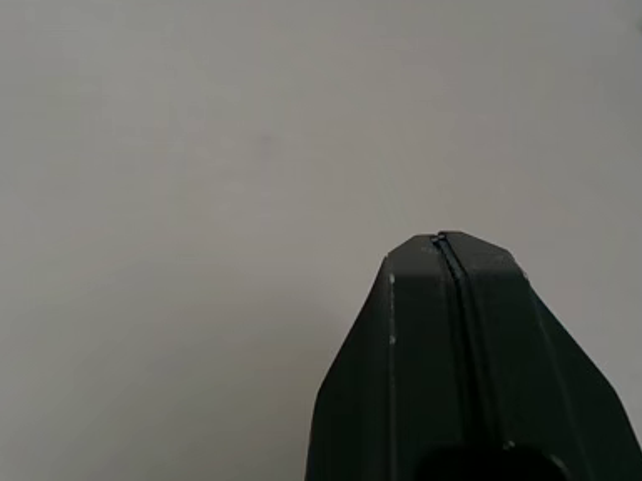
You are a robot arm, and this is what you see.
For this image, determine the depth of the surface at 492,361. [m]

0.063 metres

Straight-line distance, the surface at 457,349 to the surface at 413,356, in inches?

0.2 inches

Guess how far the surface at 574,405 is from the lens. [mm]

62 millimetres

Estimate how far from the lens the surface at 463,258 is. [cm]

7.8 centimetres

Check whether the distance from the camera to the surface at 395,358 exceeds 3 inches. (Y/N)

N

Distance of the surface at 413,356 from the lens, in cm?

6.4 centimetres

